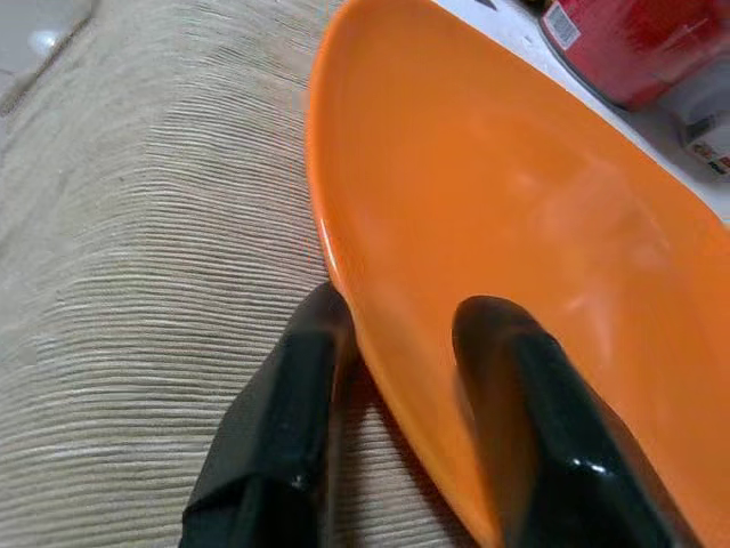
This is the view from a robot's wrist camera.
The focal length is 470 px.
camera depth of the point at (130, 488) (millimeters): 71
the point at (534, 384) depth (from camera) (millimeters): 69
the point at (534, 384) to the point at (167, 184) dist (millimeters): 86
